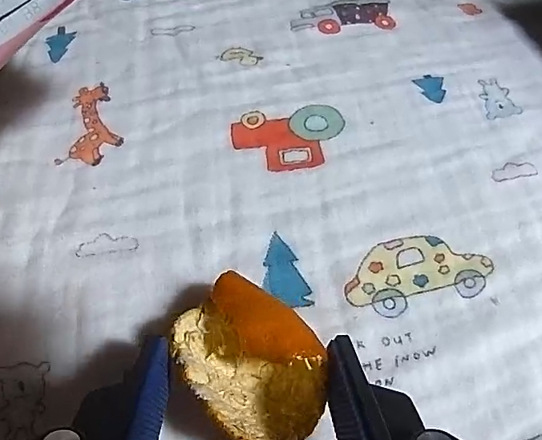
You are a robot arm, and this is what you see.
Need depth of the spot at pixel (x=50, y=268) from the camera. Tell me briefly.
Answer: That's 15.8 cm.
Need depth of the spot at pixel (x=406, y=375) from the camera. Tell me briefly.
Answer: That's 13.5 cm.
Need depth of the spot at pixel (x=177, y=20) from the camera. Tell me briefly.
Answer: That's 24.1 cm.
Need depth of the spot at pixel (x=298, y=376) from the camera. Tell me briefly.
Answer: That's 11.1 cm.
Need depth of the spot at pixel (x=296, y=367) from the camera. Tell me briefly.
Answer: That's 11.2 cm.
Need depth of the spot at pixel (x=418, y=63) from the camera. Tell me briefly.
Answer: That's 21.5 cm.
Straight-line distance, the spot at pixel (x=298, y=376) to the spot at pixel (x=296, y=367)? Tell me briefly.
Answer: It comes to 0.2 cm.
how far is it the spot at pixel (x=418, y=63) to the spot at pixel (x=50, y=268)
Tell me briefly.
Answer: That's roughly 17.9 cm.
